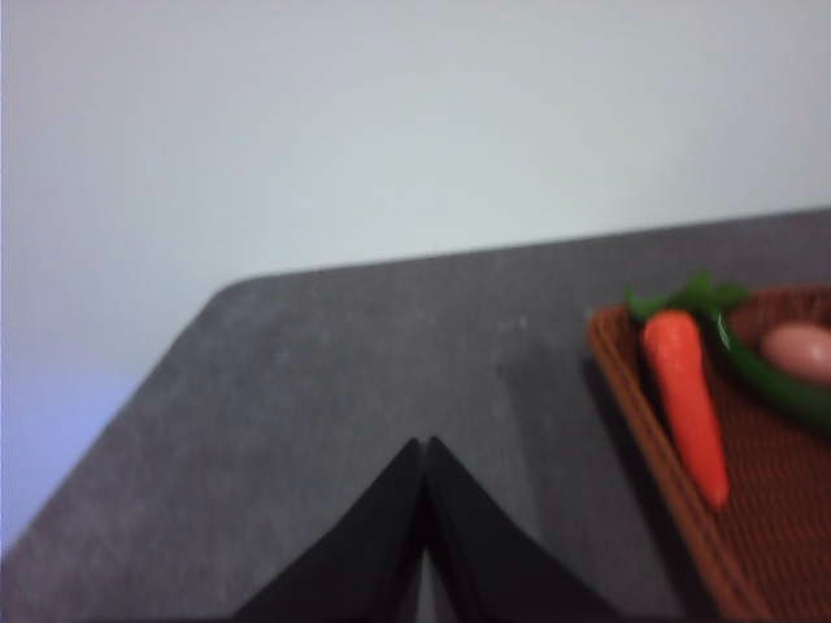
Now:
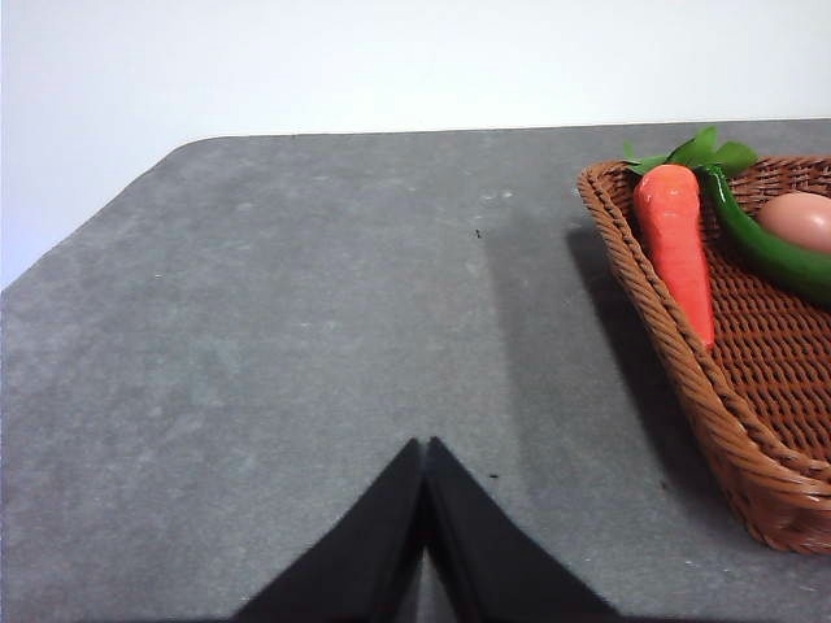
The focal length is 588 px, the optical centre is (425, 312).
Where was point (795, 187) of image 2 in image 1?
[792, 316]
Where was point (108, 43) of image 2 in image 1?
[151, 208]
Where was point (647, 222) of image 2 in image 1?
[653, 370]
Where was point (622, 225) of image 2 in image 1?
[630, 381]
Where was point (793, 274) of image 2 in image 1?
[798, 411]
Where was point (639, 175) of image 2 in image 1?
[642, 321]
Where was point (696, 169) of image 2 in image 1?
[696, 311]
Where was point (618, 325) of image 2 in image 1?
[639, 469]
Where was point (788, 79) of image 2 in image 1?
[779, 178]
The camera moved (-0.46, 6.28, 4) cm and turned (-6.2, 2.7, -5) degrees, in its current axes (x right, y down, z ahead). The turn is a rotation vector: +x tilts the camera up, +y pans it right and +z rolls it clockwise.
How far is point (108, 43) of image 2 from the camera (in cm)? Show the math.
In image 1: (151, 208)
Lens distortion: small
Without the rotation = (151, 208) rotated by (6.2, -2.7, 5) degrees = (122, 111)
Shift in y = 111 - 43 = 68 px
Pixels from centre = 111 - 312 = -201 px
Depth = (focal length × move down - pixels from centre × move ahead) / shift = (588 × 6.28 - (-201) × 4) / 68 = (3692.64 - (-804)) / 68 = 4496.64 / 68 = 66.1 cm
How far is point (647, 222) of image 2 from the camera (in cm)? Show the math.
In image 1: (653, 370)
Lens distortion: small
Without the rotation = (653, 370) rotated by (6.2, -2.7, 5) degrees = (617, 324)
Shift in y = 324 - 222 = 102 px
Pixels from centre = 324 - 312 = 12 px
Depth = (focal length × move down - pixels from centre × move ahead) / shift = (588 × 6.28 - 12 × 4) / 102 = (3692.64 - 48) / 102 = 3644.64 / 102 = 35.7 cm
